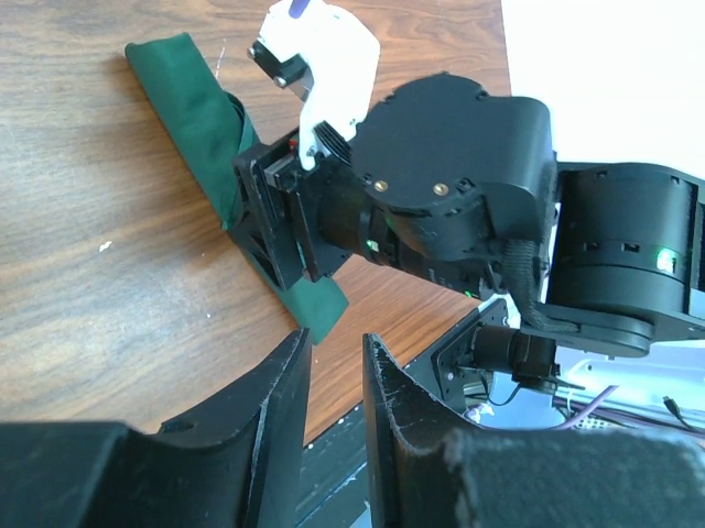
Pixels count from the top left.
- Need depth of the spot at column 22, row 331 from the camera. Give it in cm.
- Around 24.7 cm.
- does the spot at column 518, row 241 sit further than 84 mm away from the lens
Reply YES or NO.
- YES.
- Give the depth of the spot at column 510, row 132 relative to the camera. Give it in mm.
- Around 143 mm.
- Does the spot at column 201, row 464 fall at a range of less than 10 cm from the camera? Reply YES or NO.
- YES.
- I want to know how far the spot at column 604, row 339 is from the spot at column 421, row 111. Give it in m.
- Around 0.123 m.
